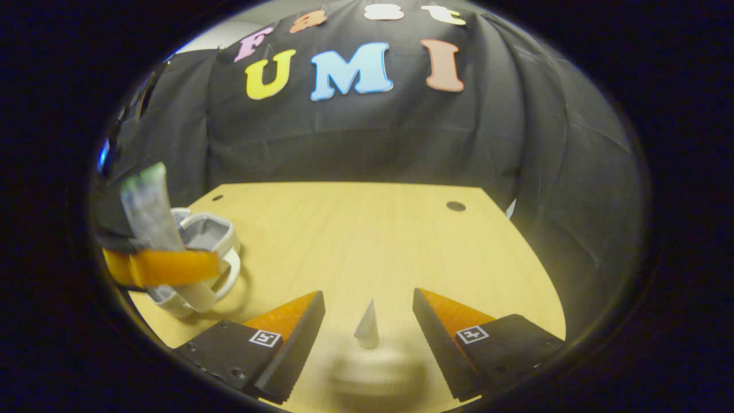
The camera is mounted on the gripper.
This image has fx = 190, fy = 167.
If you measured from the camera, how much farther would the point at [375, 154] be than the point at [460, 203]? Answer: 191 millimetres
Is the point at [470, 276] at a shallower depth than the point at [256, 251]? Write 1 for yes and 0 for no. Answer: 1
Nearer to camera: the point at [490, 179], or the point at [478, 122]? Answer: the point at [478, 122]
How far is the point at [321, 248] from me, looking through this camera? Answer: 322 millimetres
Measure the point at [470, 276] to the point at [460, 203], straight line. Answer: 262 millimetres
